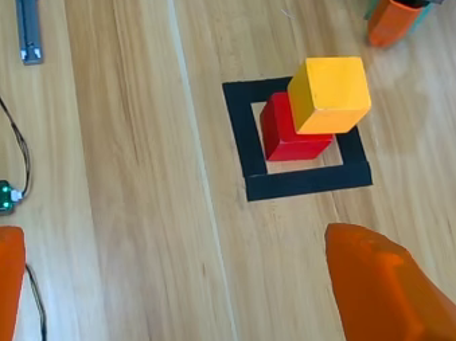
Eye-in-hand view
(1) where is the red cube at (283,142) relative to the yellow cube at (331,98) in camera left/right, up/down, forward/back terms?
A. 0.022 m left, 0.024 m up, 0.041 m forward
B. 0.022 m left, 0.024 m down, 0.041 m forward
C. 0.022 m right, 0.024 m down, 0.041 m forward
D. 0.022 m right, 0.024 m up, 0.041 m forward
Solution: B
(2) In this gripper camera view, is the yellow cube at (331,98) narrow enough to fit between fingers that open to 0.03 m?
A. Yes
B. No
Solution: B
